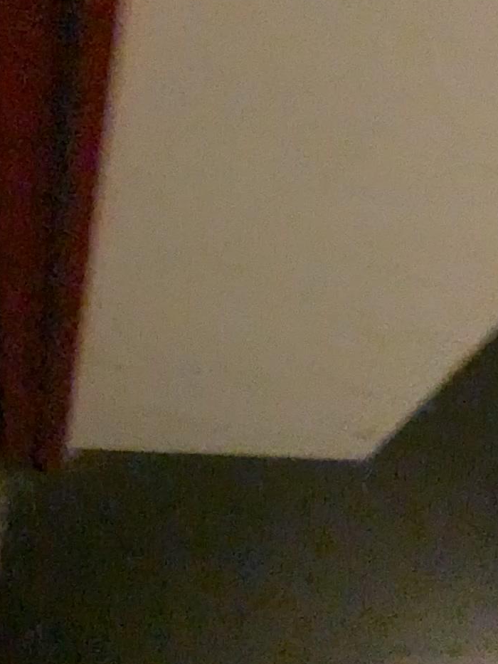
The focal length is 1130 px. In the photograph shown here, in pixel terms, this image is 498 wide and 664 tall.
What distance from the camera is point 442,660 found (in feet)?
3.68

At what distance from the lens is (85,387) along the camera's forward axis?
0.98m

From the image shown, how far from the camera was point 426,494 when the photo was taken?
1.18 metres

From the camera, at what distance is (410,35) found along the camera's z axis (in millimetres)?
525

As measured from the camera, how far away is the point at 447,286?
78cm

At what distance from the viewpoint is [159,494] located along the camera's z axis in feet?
3.71

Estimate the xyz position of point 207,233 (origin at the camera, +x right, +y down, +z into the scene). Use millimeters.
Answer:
(-26, -62, 700)

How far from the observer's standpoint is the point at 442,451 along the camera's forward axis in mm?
1197

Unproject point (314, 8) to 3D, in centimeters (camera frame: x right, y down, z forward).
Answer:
(3, -15, 51)

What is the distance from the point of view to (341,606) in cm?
112

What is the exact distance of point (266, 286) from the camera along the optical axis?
778 millimetres
